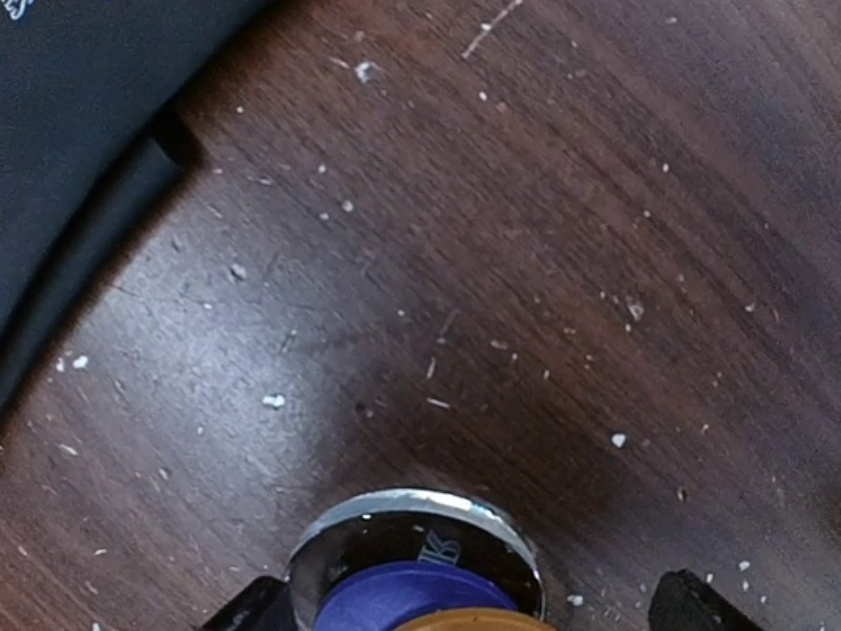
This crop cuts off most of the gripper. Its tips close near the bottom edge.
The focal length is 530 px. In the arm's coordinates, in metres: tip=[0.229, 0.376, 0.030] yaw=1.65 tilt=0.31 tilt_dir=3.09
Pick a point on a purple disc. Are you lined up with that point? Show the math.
Purple disc: pixel (384, 597)
Where the gripper would land: (473, 609)
Error right in the picture ≈ -0.018 m
Error up in the picture ≈ 0.000 m
Picture right, in the arm's axes = (cos(yaw), sin(yaw)) = (cos(1.65), sin(1.65)) = (-0.079, 0.997)
Picture up, in the arm's axes = (-sin(yaw), cos(yaw)) = (-0.997, -0.079)
Move = error right × picture right + error up × picture up = -0.018 × (-0.079, 0.997) + 0.000 × (-0.997, -0.079) = (0.001, -0.018) m
New position = tip + move = (0.229, 0.376) + (0.001, -0.018) = (0.230, 0.358) m
Length of the move = √(0.001² + (-0.018)²) = 0.018 m
Lined up (within 0.02 m)? 0.018 < 0.02, so yes
